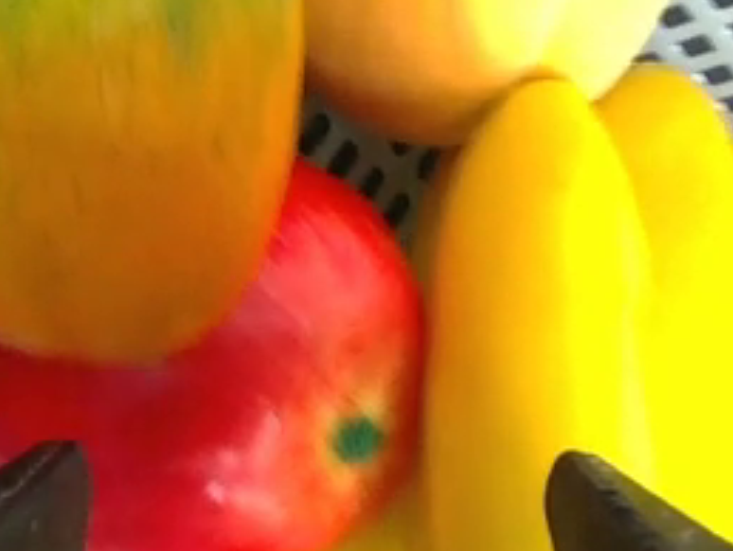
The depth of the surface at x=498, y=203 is 0.174 m.
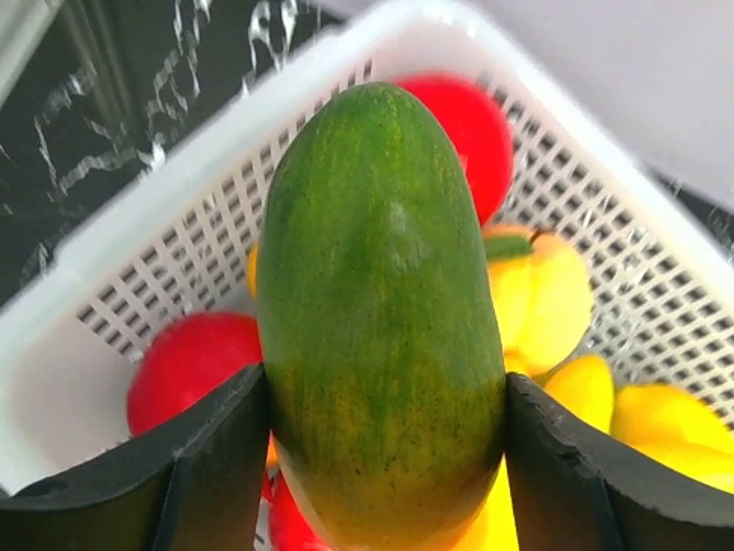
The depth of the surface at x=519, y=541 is 0.113 m.
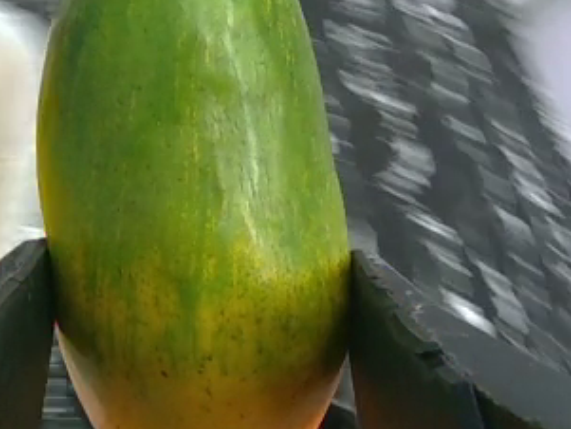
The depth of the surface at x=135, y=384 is 0.119 m.
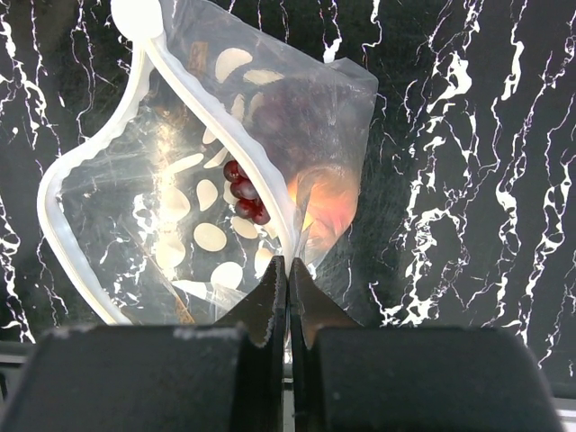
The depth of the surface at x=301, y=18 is 0.320 m.
